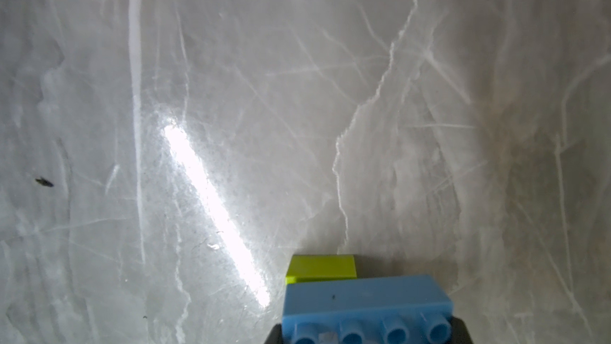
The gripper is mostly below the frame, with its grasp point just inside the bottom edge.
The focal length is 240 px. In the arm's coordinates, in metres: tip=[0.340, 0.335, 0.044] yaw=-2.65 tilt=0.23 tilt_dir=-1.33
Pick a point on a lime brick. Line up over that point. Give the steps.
Lime brick: at (321, 269)
Where the gripper would land: (340, 339)
Offset right in the picture ~ -0.008 m
Offset up in the picture ~ 0.018 m
Picture right, in the arm's axes = (cos(yaw), sin(yaw)) = (cos(-2.65), sin(-2.65)) = (-0.882, -0.472)
Picture up, in the arm's axes = (-sin(yaw), cos(yaw)) = (0.472, -0.882)
Move = offset right * picture right + offset up * picture up = -0.008 * (-0.882, -0.472) + 0.018 * (0.472, -0.882) = (0.016, -0.012) m
New position = tip + move = (0.340, 0.335) + (0.016, -0.012) = (0.356, 0.323) m
Length of the move = sqrt(0.016**2 + (-0.012)**2) = 0.02000 m
Lined up already (within 0.02 m)? 0.02000 >= 0.02, so no
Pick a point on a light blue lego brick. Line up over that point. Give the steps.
Light blue lego brick: at (368, 300)
Where the gripper would land: (340, 339)
Offset right in the picture ~ 0.010 m
Offset up in the picture ~ 0.019 m
Picture right, in the arm's axes = (cos(yaw), sin(yaw)) = (cos(-2.65), sin(-2.65)) = (-0.882, -0.472)
Picture up, in the arm's axes = (-sin(yaw), cos(yaw)) = (0.472, -0.882)
Move = offset right * picture right + offset up * picture up = 0.010 * (-0.882, -0.472) + 0.019 * (0.472, -0.882) = (0.000, -0.021) m
New position = tip + move = (0.340, 0.335) + (0.000, -0.021) = (0.340, 0.314) m
Length of the move = sqrt(0.000**2 + (-0.021)**2) = 0.021 m
Lined up already (within 0.02 m)? 0.021 >= 0.02, so no
